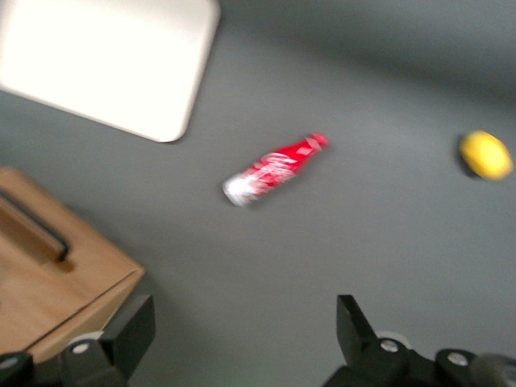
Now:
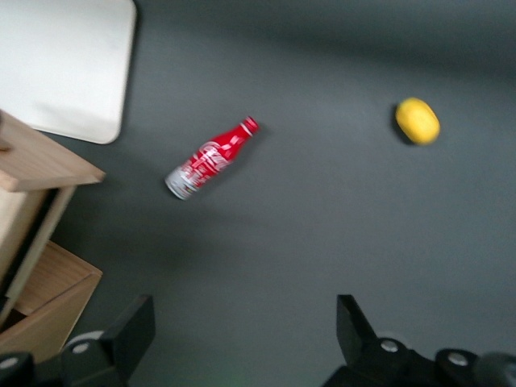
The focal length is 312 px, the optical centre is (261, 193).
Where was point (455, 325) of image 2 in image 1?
hidden
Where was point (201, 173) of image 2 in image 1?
[264, 183]
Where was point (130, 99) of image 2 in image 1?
[197, 101]
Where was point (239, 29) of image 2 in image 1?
[317, 45]
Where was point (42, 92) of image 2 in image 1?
[110, 85]
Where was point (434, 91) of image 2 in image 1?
[502, 126]
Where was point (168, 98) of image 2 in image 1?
[235, 105]
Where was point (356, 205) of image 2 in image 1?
[410, 231]
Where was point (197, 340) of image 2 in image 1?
[231, 349]
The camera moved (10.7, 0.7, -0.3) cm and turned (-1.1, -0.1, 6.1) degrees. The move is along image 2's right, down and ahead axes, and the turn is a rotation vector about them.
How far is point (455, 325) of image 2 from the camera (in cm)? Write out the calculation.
Same point in image 1: hidden, so can't triangulate
Depth by eye ≈ 61.7 cm
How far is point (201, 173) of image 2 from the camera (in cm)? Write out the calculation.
Same point in image 1: (264, 183)
Lens distortion: small
With the camera's turn undone = (264, 183) rotated by (1.1, 0.1, -6.1) degrees = (263, 177)
Shift in x = 263 − 201 = 62 px
Pixels from centre = 263 − 261 = 2 px
Depth = (focal length × move right − pixels from centre × move ahead) ÷ shift = (312 × 10.7 − 2 × (-0.3)) ÷ 62 = (3338.4 − (-0.6)) ÷ 62 = 3339 ÷ 62 = 53.9 cm
